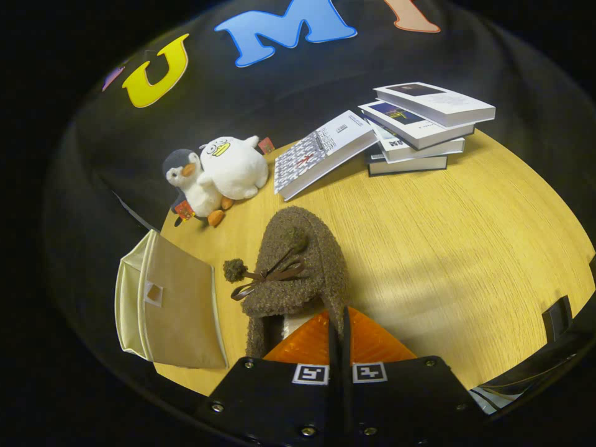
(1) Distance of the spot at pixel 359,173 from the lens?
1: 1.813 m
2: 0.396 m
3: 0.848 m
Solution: 2
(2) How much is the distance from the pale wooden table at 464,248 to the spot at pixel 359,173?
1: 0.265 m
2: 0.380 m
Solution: 1
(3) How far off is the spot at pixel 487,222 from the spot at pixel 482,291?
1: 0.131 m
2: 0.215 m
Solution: 1
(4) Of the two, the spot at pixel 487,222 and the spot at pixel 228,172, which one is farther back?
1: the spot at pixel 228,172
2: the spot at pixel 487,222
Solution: 1
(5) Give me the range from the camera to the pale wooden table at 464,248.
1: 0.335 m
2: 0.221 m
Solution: 2
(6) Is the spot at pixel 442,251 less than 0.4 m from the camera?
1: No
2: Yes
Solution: 2
